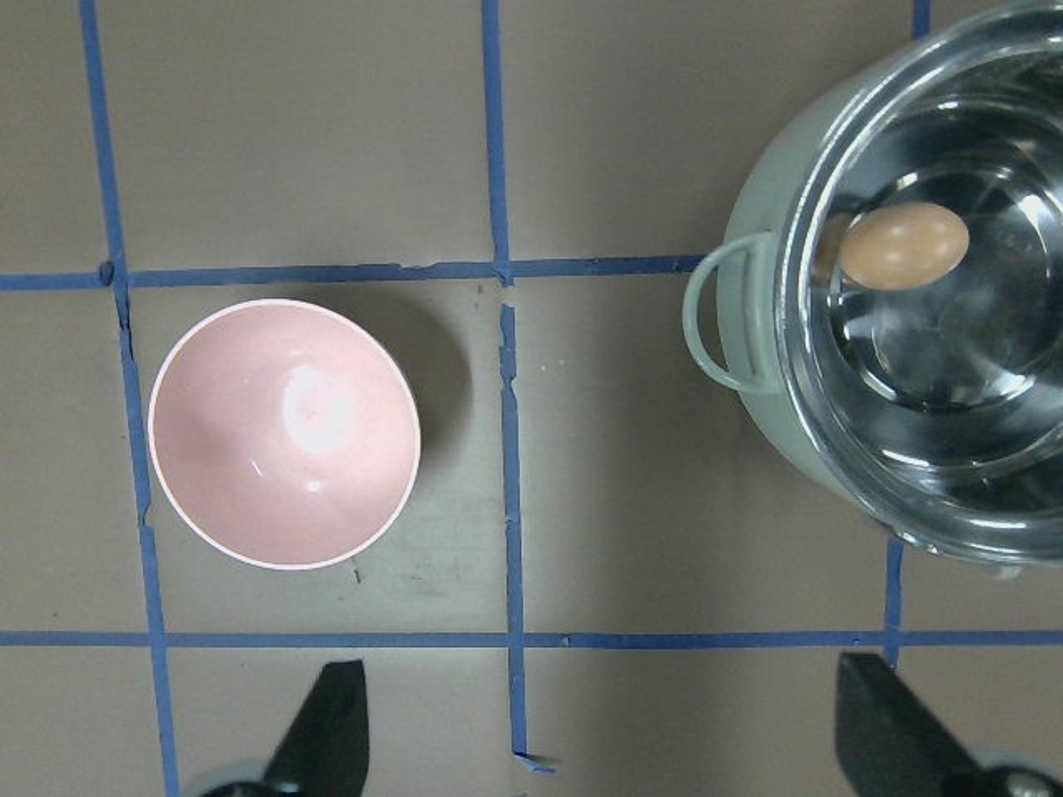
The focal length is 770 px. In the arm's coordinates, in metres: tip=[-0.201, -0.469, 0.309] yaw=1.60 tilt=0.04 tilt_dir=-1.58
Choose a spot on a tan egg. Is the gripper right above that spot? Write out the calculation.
Tan egg: pixel (902, 248)
Where the gripper would land: (581, 436)
Error right in the image ~ 0.158 m
Error up in the image ~ 0.102 m
Image right, in the arm's axes = (cos(yaw), sin(yaw)) = (cos(1.60), sin(1.60)) = (-0.029, 1.000)
Image up, in the arm's axes = (-sin(yaw), cos(yaw)) = (-1.000, -0.029)
Move = error right * image right + error up * image up = 0.158 * (-0.029, 1.000) + 0.102 * (-1.000, -0.029) = (-0.107, 0.155) m
Target = tip + move = (-0.201, -0.469) + (-0.107, 0.155) = (-0.308, -0.314) m
Distance to move = sqrt((-0.107)**2 + 0.155**2) = 0.188 m
Lined up (within 0.02 m)? 0.188 >= 0.02, so no
